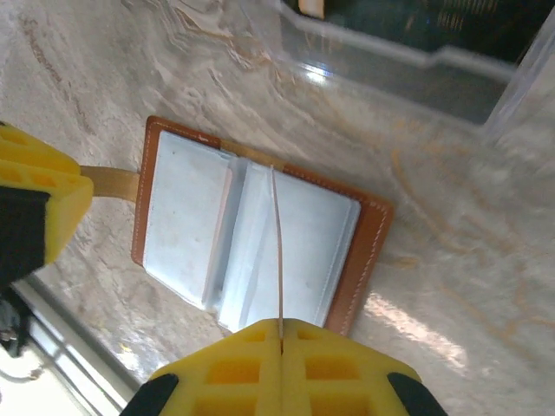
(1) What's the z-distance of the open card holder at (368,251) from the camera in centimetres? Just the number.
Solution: 14.8
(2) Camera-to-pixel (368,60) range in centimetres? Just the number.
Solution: 14.1
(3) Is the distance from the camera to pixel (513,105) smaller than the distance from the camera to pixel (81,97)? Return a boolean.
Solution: True
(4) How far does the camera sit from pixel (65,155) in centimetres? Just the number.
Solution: 16.8
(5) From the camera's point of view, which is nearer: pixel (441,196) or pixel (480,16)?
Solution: pixel (480,16)
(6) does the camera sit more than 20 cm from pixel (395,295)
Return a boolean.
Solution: False
